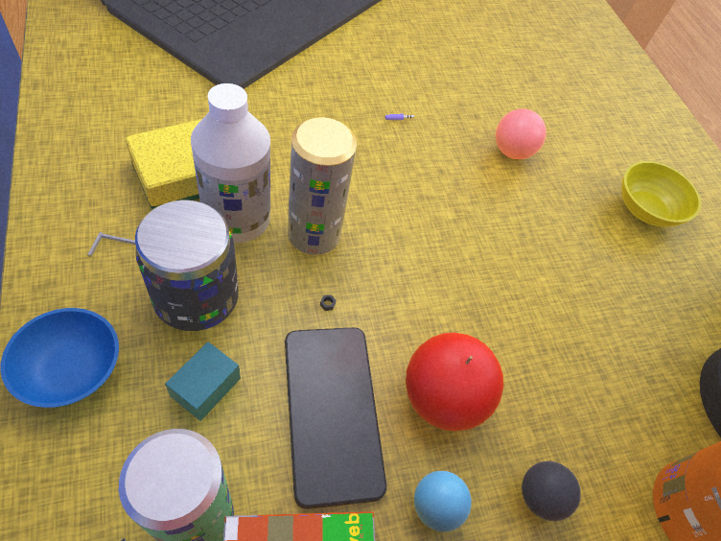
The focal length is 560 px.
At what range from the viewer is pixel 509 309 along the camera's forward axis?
0.55 m

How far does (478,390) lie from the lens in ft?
1.39

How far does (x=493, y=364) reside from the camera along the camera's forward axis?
1.437 feet

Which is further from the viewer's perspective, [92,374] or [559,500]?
[92,374]

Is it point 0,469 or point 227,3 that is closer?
point 0,469

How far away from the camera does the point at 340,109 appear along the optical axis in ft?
2.20

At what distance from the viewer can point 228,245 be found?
17.28 inches

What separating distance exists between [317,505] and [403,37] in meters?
0.61

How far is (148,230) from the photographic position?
428 mm

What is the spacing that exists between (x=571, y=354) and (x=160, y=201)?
0.42 m

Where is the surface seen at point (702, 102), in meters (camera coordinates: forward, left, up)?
(2.075, -1.270, 0.625)

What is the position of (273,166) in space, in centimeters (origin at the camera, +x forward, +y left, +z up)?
(60.8, 9.3, 11.2)

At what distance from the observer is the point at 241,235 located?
54.0cm

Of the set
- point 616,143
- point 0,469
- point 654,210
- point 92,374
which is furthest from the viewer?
point 616,143

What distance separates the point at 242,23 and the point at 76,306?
422 millimetres

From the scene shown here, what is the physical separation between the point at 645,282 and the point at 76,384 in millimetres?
552

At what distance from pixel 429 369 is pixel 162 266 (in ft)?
0.70

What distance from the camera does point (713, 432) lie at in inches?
19.91

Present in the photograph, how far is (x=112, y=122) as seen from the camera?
0.61m

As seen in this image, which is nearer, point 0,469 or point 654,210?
point 0,469

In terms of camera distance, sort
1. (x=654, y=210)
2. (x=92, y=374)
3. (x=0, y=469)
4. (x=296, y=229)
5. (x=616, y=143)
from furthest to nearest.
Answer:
(x=616, y=143) > (x=654, y=210) > (x=296, y=229) > (x=92, y=374) > (x=0, y=469)

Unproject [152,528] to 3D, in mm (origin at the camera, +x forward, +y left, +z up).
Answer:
(289, 107, -132)

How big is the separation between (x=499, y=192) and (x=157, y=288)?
1.261 feet
